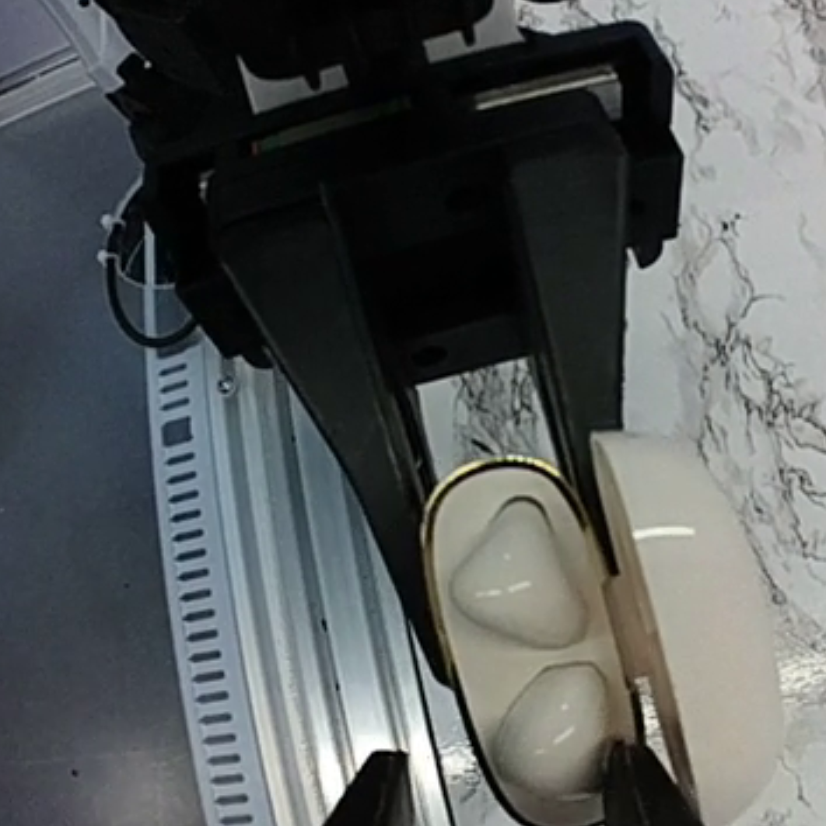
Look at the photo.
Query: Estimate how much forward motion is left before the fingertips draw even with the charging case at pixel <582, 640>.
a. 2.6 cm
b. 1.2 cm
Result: b
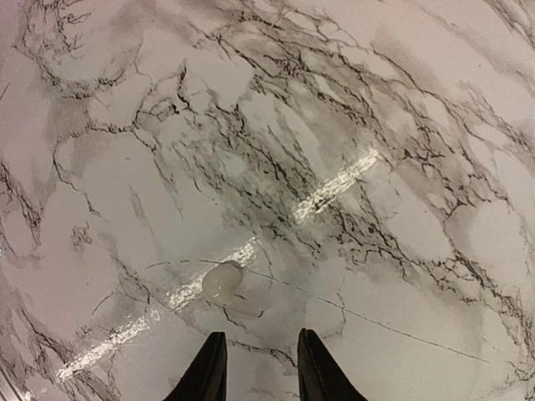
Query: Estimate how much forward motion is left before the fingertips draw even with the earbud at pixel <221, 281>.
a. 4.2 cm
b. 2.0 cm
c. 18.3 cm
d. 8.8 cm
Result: a
